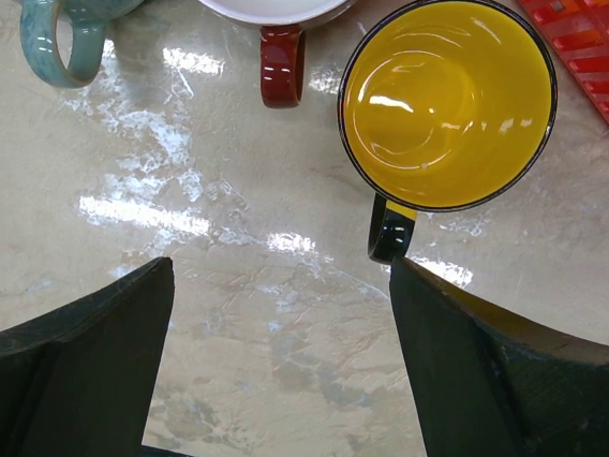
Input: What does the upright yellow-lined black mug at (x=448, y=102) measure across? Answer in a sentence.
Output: That'd be about 8.8 centimeters.
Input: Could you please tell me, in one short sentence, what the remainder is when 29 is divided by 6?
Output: The remainder is 5.
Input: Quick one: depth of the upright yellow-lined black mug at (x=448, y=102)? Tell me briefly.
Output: Depth: 24.4 centimeters.
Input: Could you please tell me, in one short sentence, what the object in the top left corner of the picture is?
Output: It is a blue-green mug with a handle, only partly in view.
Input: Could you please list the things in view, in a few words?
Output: Three cups, red plastic item, gripper fingers
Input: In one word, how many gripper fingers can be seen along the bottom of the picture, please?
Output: Two
